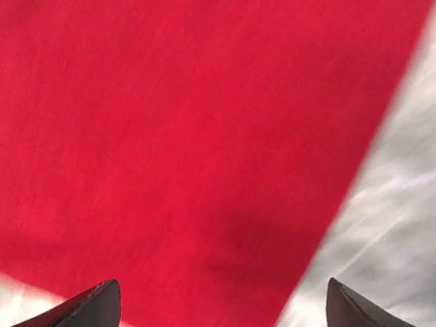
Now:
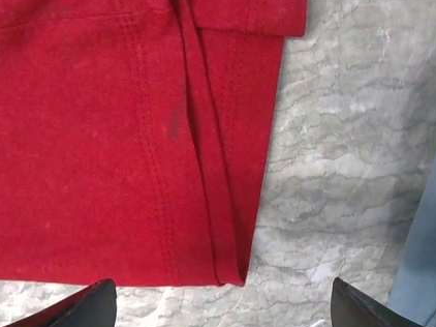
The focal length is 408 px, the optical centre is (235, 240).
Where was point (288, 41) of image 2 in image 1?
out of view
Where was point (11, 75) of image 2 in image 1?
out of view
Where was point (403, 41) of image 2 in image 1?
out of view
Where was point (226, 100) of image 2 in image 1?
out of view
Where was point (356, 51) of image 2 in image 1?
out of view
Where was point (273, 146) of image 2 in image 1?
out of view
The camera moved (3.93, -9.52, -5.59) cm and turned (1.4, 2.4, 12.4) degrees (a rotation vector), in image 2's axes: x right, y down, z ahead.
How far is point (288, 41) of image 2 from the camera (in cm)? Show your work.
Match in image 1: out of view, so can't triangulate
Depth ~ 17.5 cm
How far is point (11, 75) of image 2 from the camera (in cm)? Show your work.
Match in image 1: out of view, so can't triangulate
Depth ~ 18.1 cm
